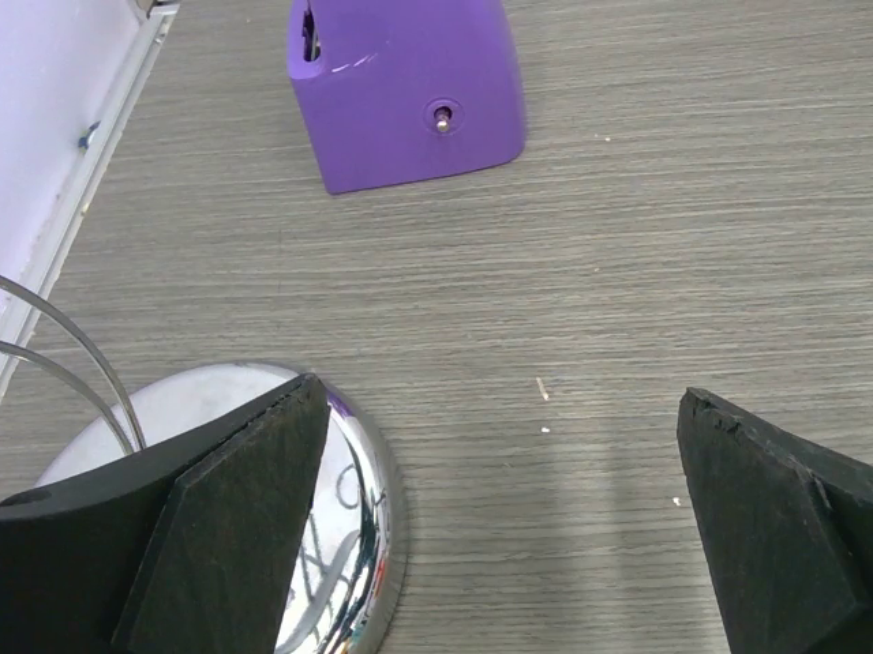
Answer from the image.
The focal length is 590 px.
left or right of the gripper, the purple block? Answer in a sentence. Answer: That's left.
I need the approach-axis distance from the fingertips to the purple block. Tell me briefly. Answer: 17.2 centimeters more.
How far to the left or right of where the gripper is pointing is the grey rod located at [116, 384]? Reply in plain English. Answer: 17.0 centimeters to the left to line up with the grey rod located at [116, 384].
